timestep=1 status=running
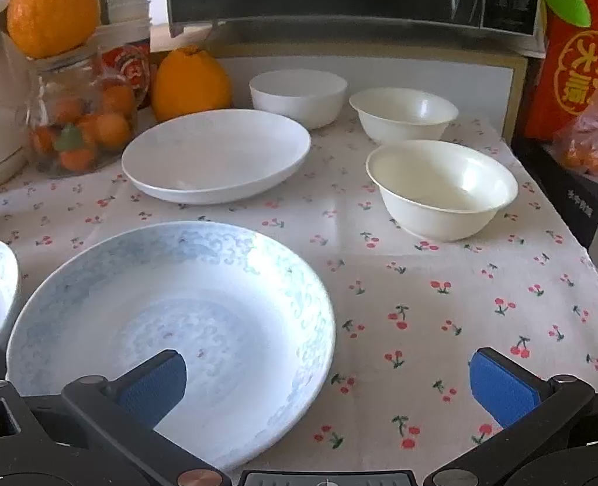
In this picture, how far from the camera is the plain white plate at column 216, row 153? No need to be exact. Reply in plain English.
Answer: Maybe 441 mm.
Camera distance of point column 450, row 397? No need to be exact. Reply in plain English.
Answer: Looks like 206 mm.
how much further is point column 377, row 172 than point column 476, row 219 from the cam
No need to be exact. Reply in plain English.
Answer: It's 53 mm deeper.
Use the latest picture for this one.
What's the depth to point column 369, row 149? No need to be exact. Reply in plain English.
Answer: Estimated at 443 mm.
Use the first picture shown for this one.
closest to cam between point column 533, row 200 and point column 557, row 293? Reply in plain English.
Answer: Point column 557, row 293, it seems.
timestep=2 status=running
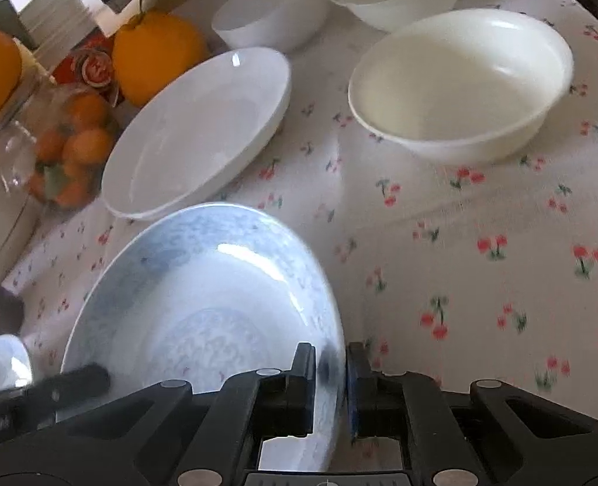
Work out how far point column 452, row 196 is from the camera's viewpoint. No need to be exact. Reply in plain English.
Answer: Maybe 206 mm.
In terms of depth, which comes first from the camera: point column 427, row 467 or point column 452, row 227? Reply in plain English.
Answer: I'd say point column 427, row 467.
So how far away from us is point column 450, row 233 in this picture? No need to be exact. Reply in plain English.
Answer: 196 mm, roughly.
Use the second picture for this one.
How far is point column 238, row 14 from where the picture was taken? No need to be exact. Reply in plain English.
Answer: 382 mm or so.
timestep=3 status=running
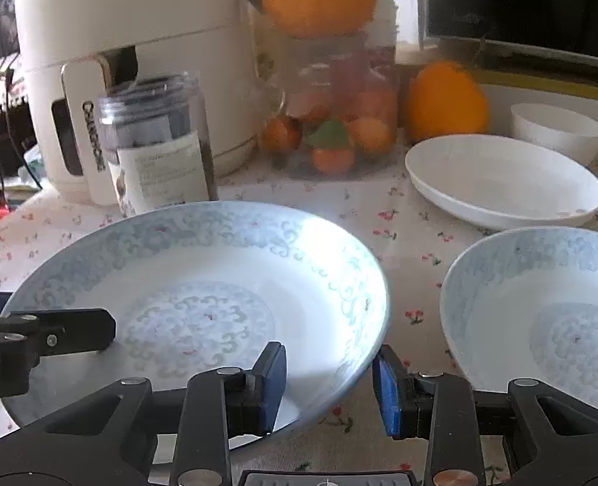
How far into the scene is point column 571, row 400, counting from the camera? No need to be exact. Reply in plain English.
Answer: Looks like 72 mm.
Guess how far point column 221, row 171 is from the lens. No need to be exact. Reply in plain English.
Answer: Somewhere near 404 mm.
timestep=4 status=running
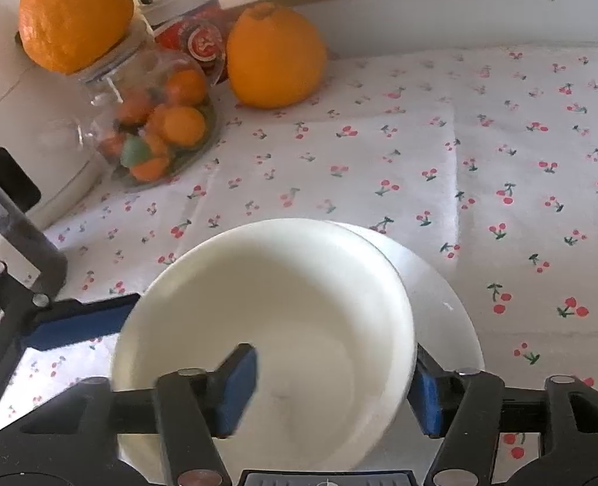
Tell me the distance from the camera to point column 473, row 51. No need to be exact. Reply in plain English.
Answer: Around 378 mm.
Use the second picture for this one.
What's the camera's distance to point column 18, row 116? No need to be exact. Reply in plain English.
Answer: That's 326 mm.
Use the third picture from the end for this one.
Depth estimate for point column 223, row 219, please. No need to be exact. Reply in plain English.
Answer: I'd estimate 191 mm.
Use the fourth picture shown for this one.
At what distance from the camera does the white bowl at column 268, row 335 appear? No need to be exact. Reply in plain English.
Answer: That's 168 mm.
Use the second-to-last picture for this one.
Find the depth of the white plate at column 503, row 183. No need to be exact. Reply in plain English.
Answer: I'd estimate 378 mm.
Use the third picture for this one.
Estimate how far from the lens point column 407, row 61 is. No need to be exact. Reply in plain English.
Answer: About 515 mm from the camera.
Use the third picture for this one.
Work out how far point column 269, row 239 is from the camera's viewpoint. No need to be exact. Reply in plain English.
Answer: Maybe 217 mm.
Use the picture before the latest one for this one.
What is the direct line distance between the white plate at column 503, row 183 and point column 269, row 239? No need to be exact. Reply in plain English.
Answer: The distance is about 268 mm.
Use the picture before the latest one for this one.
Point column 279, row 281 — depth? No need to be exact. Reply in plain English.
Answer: 200 mm or so.
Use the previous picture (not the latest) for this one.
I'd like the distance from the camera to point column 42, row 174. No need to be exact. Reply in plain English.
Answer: About 761 mm.
